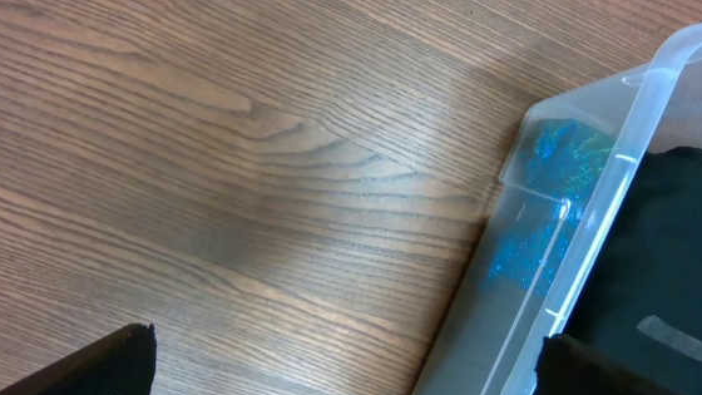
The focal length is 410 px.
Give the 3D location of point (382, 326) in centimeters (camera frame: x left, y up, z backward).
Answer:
(-2.6, -10.4, -32.5)

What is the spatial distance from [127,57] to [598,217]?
0.300 meters

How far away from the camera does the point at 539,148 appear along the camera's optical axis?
0.942ft

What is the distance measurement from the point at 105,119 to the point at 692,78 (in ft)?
1.166

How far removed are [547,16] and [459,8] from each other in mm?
70

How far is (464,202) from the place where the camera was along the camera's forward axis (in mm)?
321

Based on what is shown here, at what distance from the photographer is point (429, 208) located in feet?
1.043

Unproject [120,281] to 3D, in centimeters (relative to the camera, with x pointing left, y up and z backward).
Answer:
(16.8, -6.1, -29.4)

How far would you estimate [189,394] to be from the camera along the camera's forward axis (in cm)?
31.2

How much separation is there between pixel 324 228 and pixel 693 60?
23.3 centimetres

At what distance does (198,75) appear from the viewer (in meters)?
0.284

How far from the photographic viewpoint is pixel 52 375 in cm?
6.5

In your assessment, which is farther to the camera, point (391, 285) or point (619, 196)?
point (391, 285)

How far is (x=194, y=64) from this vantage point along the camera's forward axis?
283 millimetres

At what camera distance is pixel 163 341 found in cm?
30.4

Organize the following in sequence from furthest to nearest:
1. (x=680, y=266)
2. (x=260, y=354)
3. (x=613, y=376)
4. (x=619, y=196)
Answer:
(x=260, y=354)
(x=680, y=266)
(x=619, y=196)
(x=613, y=376)

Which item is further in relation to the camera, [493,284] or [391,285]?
[391,285]

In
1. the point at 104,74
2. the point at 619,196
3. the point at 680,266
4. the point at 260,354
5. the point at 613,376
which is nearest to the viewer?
the point at 613,376

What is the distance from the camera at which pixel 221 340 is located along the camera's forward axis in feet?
1.015

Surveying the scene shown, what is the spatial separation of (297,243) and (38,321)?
19.6 centimetres

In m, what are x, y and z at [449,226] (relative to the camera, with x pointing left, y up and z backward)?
(-0.078, -0.023, -0.322)

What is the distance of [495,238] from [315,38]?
19.6cm

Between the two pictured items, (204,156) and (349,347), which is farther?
(349,347)
